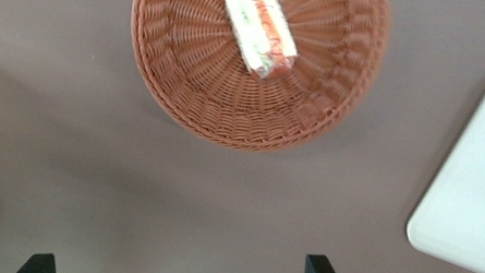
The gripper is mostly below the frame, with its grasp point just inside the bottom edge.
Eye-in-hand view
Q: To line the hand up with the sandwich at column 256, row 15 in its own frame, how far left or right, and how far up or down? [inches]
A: Right: 2.2 in, then up: 4.6 in
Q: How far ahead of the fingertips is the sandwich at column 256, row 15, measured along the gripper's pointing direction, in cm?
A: 30.1 cm
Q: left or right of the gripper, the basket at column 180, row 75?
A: Left
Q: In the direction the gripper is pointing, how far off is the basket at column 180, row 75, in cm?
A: 40.2 cm
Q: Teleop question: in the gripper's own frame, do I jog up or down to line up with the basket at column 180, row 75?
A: Up
